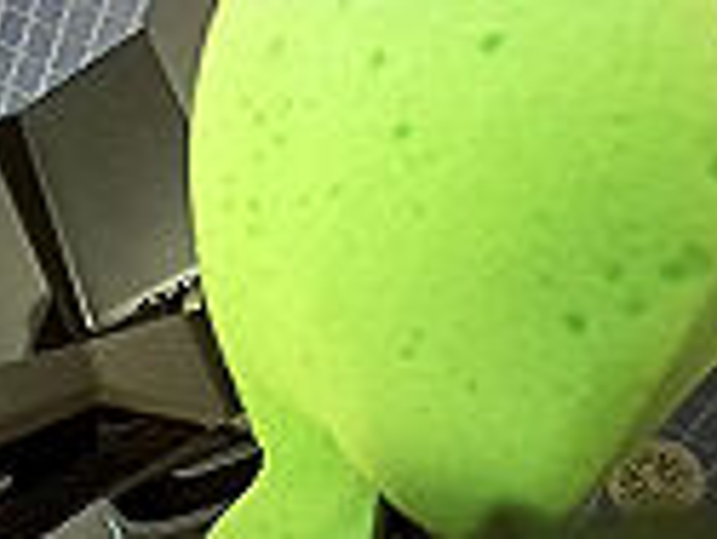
Give me the range from the camera to the surface at <2, 88>.
A. 1822 mm
B. 745 mm
C. 1165 mm
B
Estimate the distance between the camera and the surface at <180, 48>.
A. 192 mm
B. 418 mm
B
Is the surface at <2, 323> at less than 200 mm from the camera?
A. Yes
B. No
B
Tell me how far into the scene the surface at <163, 484> sits, measured from the camera.
A. 887 mm
B. 235 mm
C. 456 mm
C
Depth to the surface at <106, 25>, please.
A. 404 mm
B. 711 mm
B
Of the two, the surface at <117, 392> and the surface at <88, 306>, which one is farther back?
A. the surface at <88, 306>
B. the surface at <117, 392>
A
